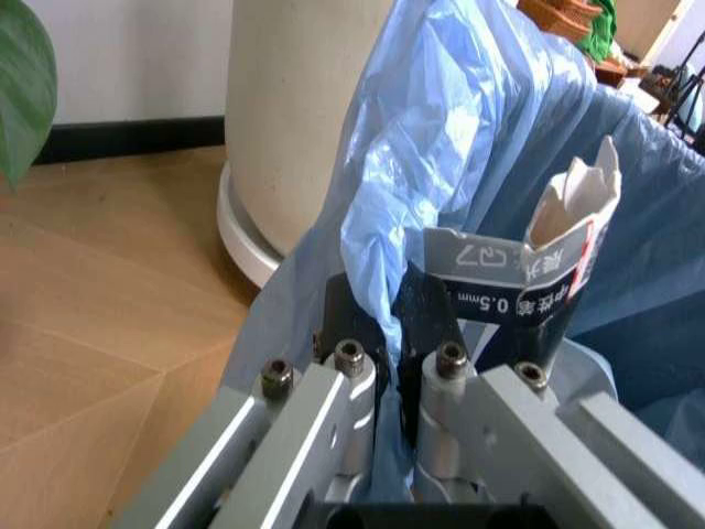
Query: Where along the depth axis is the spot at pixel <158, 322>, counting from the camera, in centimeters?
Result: 58.2
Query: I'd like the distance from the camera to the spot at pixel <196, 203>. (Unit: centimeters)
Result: 77.1
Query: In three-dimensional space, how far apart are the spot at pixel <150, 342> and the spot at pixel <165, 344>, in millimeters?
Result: 22
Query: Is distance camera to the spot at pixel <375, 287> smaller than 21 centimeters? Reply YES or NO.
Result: YES
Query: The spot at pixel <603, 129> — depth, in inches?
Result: 7.1
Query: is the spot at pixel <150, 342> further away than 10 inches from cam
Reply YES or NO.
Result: YES
